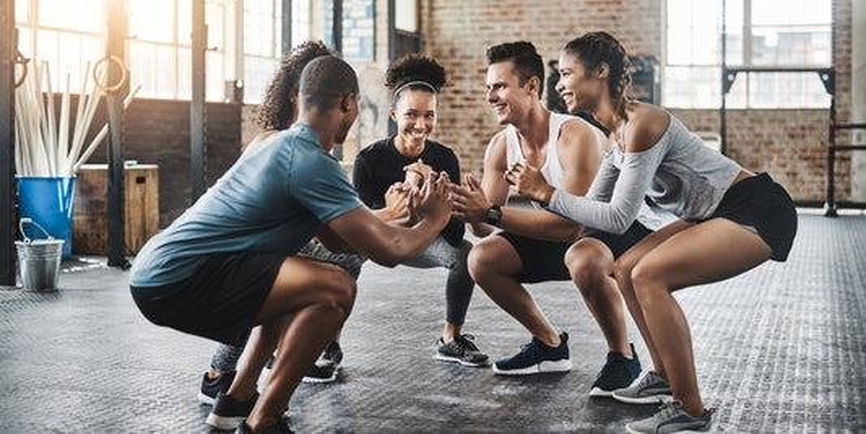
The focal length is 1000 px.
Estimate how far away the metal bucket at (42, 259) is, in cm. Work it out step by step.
Endpoints: (29, 217), (29, 292)
Actual size ≈ 38.6 cm
Size in pixels = 292 - 217 = 75 px
Depth = focal length · actual size / size in pixels = 1000 · 38.6 / 75 = 514.7 cm
